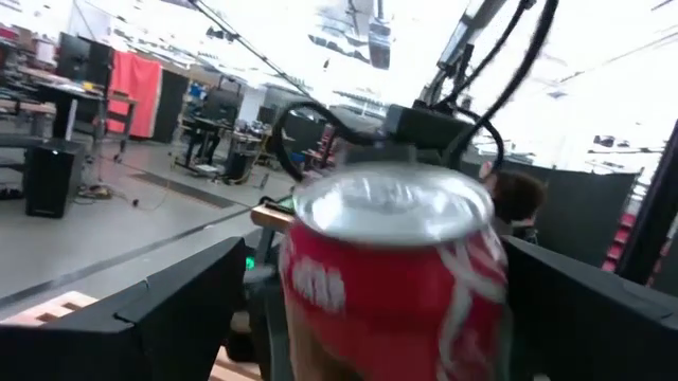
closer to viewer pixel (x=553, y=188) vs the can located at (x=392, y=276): The can located at (x=392, y=276)
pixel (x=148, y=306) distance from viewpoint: 6 cm
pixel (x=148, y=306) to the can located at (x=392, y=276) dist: 5 cm
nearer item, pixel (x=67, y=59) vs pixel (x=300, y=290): Pixel (x=300, y=290)
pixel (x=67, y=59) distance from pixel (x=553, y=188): 541 cm
